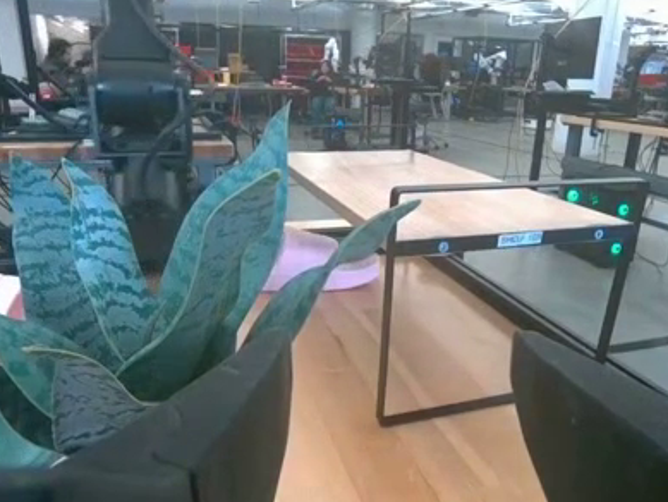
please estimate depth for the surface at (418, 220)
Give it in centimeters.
Around 41.1 centimeters.
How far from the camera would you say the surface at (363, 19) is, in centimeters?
Around 397.4 centimeters.
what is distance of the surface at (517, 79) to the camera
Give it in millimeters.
Around 4056 millimeters.
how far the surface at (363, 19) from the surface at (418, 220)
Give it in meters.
Around 3.910 meters.
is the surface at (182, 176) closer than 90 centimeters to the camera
Yes.
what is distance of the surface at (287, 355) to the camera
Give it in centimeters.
Around 10.4 centimeters.
